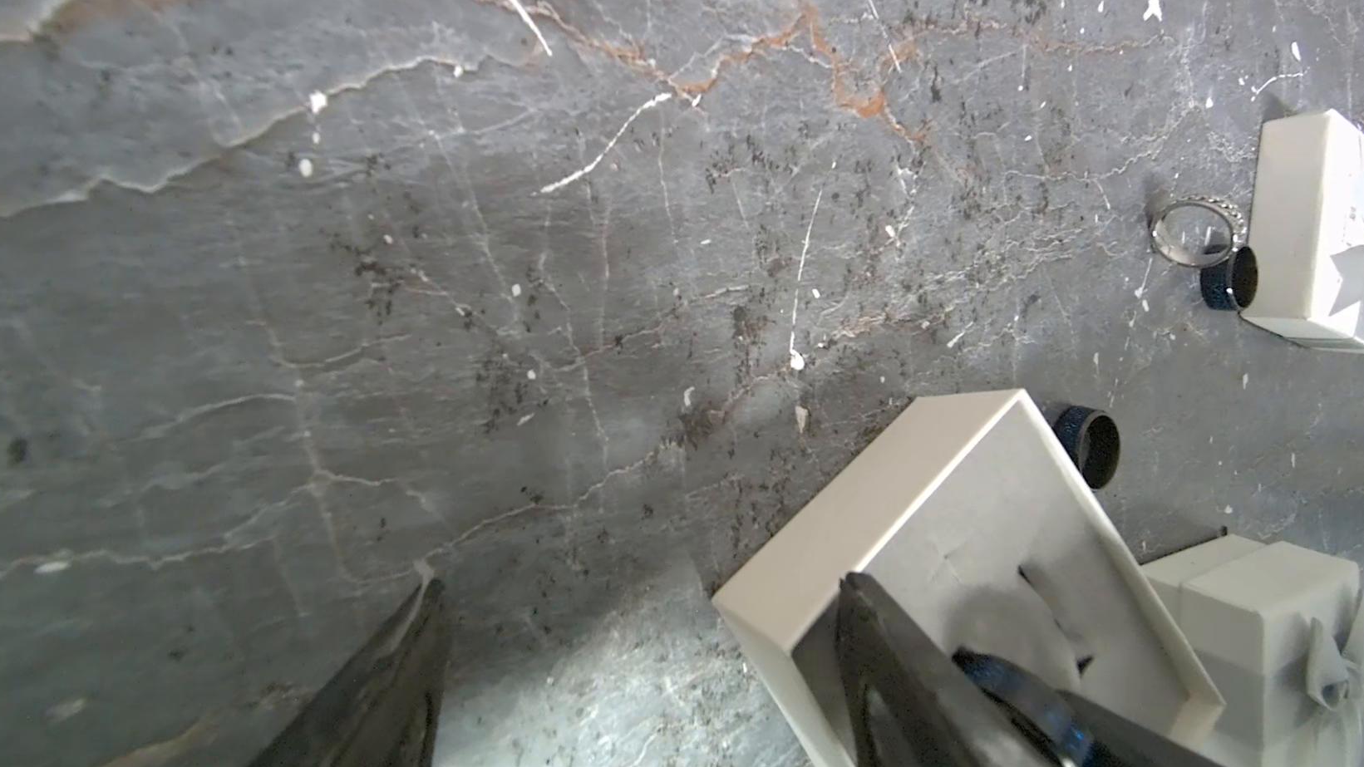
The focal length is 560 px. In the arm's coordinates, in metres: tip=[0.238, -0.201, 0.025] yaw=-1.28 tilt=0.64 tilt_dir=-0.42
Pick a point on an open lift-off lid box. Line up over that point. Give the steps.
Open lift-off lid box: pixel (962, 516)
Spot straight below the gripper: (610, 579)
Gap right in the picture ≈ 0.056 m
Gap up in the picture ≈ 0.013 m
Picture right, in the arm's axes = (cos(yaw), sin(yaw)) = (cos(-1.28), sin(-1.28)) = (0.287, -0.958)
Picture up, in the arm's axes = (-sin(yaw), cos(yaw)) = (0.958, 0.287)
Move = gap right * picture right + gap up * picture up = 0.056 * (0.287, -0.958) + 0.013 * (0.958, 0.287) = (0.029, -0.050) m
Goal = tip + move = (0.238, -0.201) + (0.029, -0.050) = (0.267, -0.251) m
Length of the move = sqrt(0.029^2 + (-0.050)^2) = 0.058 m
Lined up to begin with (within 0.02 m)? 0.058 >= 0.02, so no
